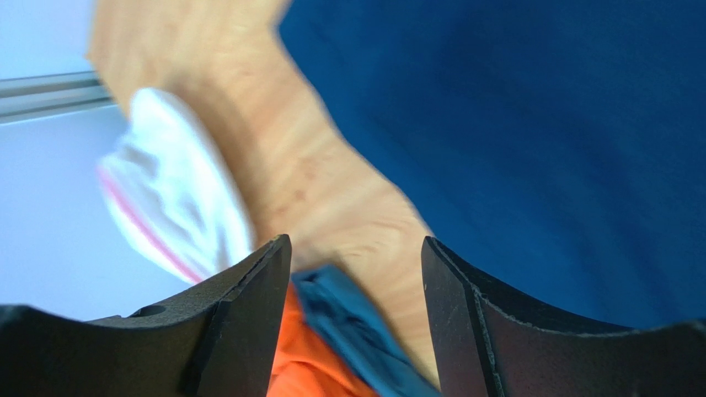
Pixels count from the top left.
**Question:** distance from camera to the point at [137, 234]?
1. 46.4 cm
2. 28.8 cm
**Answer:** 2

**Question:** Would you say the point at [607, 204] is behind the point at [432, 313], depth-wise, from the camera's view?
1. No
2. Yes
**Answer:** 2

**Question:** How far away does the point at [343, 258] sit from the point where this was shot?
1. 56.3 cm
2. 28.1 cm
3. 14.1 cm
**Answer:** 2

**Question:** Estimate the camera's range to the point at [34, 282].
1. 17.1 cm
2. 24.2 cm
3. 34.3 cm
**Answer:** 3

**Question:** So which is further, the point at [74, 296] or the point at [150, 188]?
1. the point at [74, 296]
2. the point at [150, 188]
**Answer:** 1

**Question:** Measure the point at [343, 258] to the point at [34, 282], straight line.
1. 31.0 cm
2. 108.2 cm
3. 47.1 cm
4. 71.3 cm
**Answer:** 1

